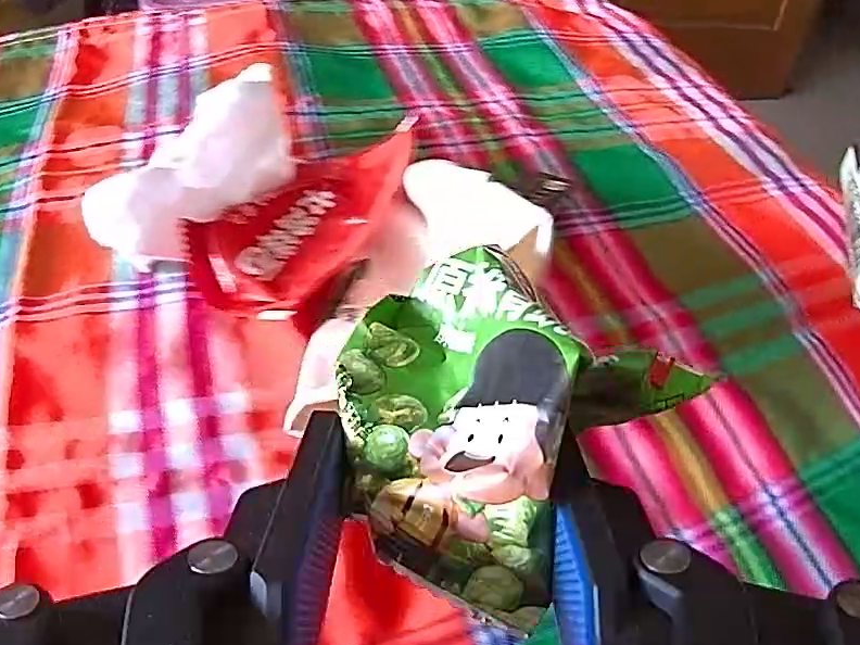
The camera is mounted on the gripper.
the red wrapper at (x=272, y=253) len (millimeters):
74
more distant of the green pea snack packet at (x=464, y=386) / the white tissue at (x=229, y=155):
white tissue
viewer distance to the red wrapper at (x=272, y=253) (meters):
0.217
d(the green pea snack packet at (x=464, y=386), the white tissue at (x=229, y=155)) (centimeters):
15.6
